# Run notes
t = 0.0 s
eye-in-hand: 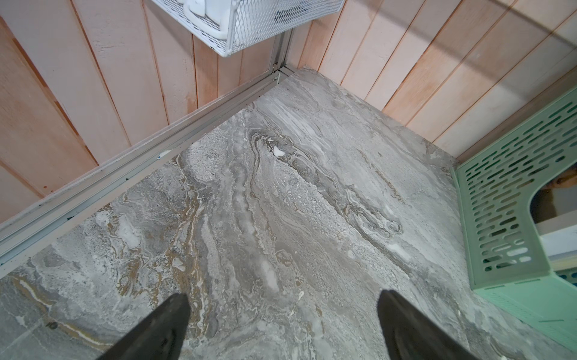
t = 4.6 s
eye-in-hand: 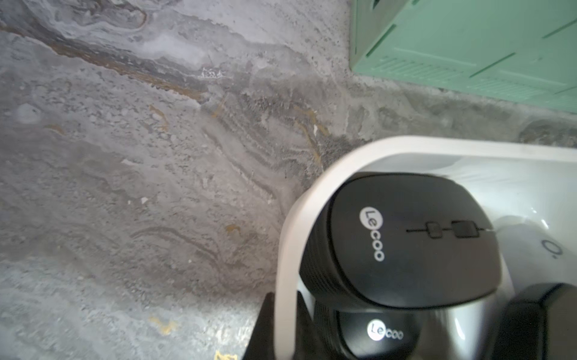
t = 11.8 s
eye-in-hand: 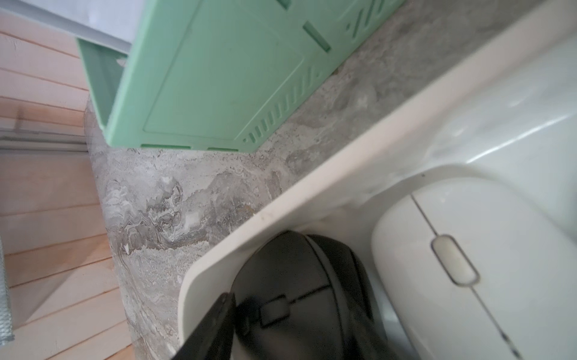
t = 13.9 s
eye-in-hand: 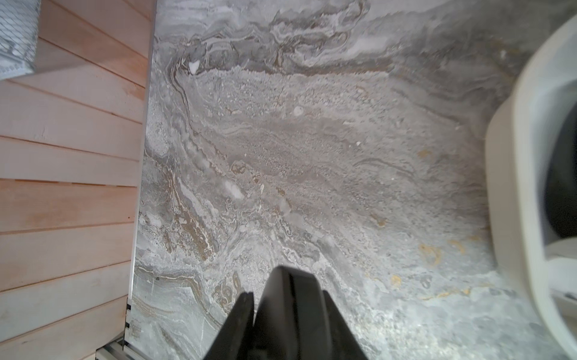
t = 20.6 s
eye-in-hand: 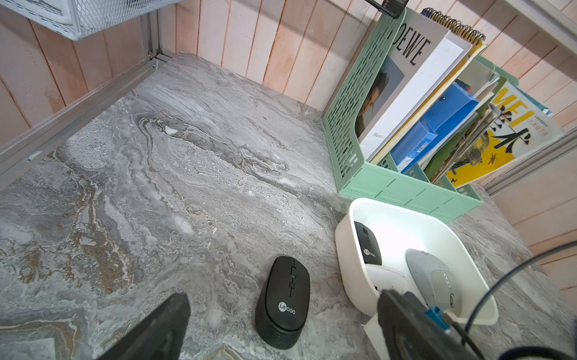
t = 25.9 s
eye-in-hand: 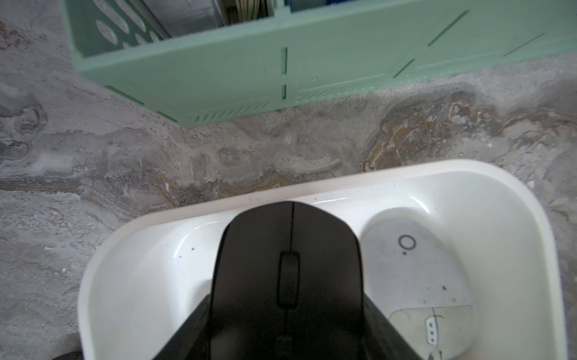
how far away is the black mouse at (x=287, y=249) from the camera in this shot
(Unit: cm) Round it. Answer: around 7 centimetres
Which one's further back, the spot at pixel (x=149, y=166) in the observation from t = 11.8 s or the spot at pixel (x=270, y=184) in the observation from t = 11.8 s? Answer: the spot at pixel (x=149, y=166) in the observation from t = 11.8 s
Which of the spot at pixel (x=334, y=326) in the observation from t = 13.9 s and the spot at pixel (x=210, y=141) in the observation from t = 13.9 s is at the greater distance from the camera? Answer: the spot at pixel (x=210, y=141) in the observation from t = 13.9 s
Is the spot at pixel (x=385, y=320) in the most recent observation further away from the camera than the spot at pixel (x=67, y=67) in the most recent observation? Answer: no
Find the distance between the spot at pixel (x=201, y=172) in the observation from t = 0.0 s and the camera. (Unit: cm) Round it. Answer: around 27 centimetres
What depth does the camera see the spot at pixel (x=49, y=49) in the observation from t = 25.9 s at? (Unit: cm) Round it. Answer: around 16 centimetres
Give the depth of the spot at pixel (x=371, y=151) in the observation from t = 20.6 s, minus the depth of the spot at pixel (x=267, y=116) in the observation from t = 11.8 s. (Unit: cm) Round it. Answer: 29 centimetres
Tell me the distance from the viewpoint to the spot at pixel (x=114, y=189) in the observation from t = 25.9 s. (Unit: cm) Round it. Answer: around 16 centimetres
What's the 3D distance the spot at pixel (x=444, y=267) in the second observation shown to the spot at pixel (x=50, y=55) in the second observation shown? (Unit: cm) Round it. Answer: around 22 centimetres
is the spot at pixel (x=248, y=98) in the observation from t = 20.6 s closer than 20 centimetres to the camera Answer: no
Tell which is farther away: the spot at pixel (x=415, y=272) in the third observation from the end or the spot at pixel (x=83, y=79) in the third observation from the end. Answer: the spot at pixel (x=83, y=79) in the third observation from the end
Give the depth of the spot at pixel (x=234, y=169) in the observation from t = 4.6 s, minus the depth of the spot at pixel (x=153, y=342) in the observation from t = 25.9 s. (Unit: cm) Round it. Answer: -2 centimetres
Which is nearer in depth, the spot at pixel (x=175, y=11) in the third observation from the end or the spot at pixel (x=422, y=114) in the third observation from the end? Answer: the spot at pixel (x=422, y=114) in the third observation from the end
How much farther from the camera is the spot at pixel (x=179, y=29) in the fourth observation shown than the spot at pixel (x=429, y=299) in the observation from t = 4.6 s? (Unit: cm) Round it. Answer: 21 centimetres
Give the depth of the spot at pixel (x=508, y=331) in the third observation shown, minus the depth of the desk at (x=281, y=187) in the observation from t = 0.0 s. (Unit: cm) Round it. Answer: -23 centimetres
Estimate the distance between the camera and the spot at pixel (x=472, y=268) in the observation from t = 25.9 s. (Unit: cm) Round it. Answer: around 13 centimetres
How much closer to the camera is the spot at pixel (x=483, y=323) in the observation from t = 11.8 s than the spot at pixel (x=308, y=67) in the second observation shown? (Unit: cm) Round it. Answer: 7 centimetres
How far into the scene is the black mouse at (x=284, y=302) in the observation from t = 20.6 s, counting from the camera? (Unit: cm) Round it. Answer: around 23 centimetres
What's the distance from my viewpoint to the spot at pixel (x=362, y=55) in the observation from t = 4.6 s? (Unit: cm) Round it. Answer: around 12 centimetres
